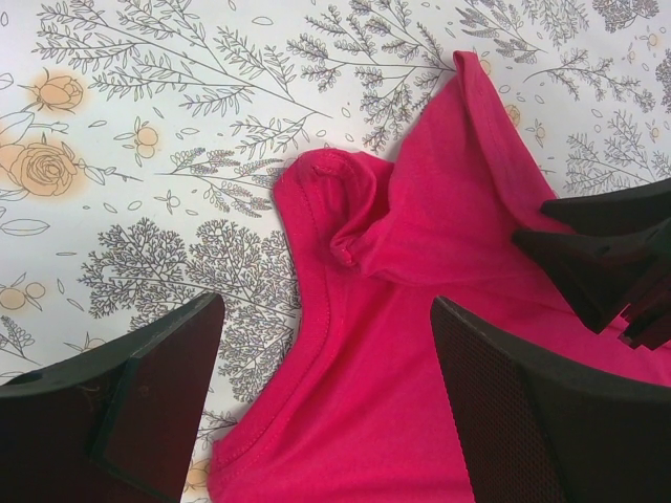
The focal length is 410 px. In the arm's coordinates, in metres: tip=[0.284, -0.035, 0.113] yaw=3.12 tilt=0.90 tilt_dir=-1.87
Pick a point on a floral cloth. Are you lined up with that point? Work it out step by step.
Floral cloth: pixel (154, 115)
Spot straight below the gripper: (270, 281)
Offset right in the picture: about -0.063 m
Offset up in the picture: about 0.091 m
Picture right, in the arm's axes = (cos(yaw), sin(yaw)) = (cos(3.12), sin(3.12)) = (-1.000, 0.022)
Picture up, in the arm's axes = (-sin(yaw), cos(yaw)) = (-0.022, -1.000)
Move = offset right * picture right + offset up * picture up = -0.063 * (-1.000, 0.022) + 0.091 * (-0.022, -1.000) = (0.061, -0.092) m
Goal = tip + move = (0.284, -0.035) + (0.061, -0.092) = (0.345, -0.127) m
Length of the move = sqrt(0.061^2 + (-0.092)^2) = 0.110 m
Lined up (within 0.02 m)? 0.110 >= 0.02, so no
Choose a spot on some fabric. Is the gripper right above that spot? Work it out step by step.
Fabric: pixel (350, 423)
Spot straight below the gripper: (270, 281)
Offset right in the picture: about 0.050 m
Offset up in the picture: about -0.091 m
Picture right, in the arm's axes = (cos(yaw), sin(yaw)) = (cos(3.12), sin(3.12)) = (-1.000, 0.022)
Picture up, in the arm's axes = (-sin(yaw), cos(yaw)) = (-0.022, -1.000)
Move = offset right * picture right + offset up * picture up = 0.050 * (-1.000, 0.022) + (-0.091) * (-0.022, -1.000) = (-0.048, 0.092) m
Goal = tip + move = (0.284, -0.035) + (-0.048, 0.092) = (0.236, 0.057) m
Length of the move = sqrt((-0.048)^2 + 0.092^2) = 0.104 m
Lined up (within 0.02 m)? 0.104 >= 0.02, so no
